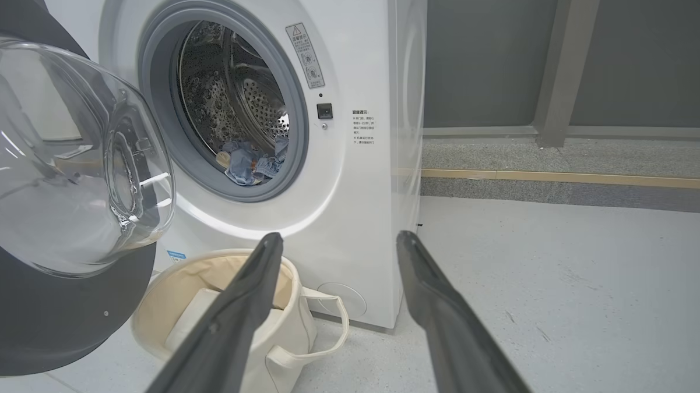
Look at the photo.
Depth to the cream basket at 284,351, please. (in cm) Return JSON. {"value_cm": 41.3}
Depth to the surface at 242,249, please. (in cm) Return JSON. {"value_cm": 60.2}
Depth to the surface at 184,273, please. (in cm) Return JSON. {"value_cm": 59.4}
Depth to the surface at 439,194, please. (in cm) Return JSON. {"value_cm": 112.1}
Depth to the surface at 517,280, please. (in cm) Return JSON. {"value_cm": 72.9}
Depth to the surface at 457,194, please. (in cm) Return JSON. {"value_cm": 109.9}
